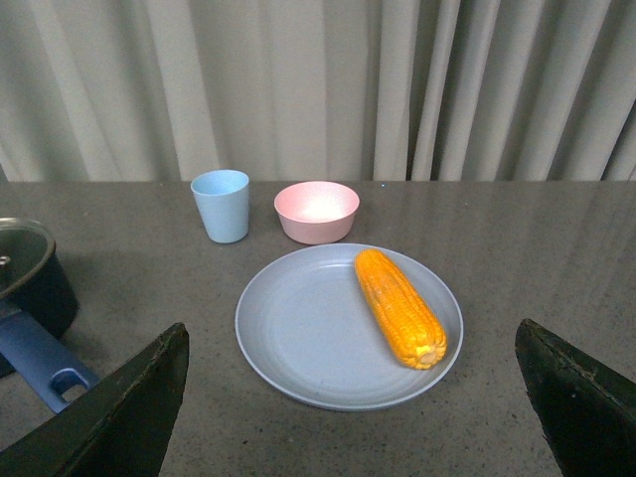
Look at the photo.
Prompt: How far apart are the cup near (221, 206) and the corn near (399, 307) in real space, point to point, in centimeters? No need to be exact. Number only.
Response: 26

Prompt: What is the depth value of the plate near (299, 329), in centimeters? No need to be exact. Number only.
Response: 41

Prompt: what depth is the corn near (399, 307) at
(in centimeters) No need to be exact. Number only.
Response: 37

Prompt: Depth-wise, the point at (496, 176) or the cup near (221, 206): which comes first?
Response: cup near (221, 206)

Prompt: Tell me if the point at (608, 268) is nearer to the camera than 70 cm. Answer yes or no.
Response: yes

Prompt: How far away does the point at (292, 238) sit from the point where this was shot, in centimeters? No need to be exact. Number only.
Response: 56

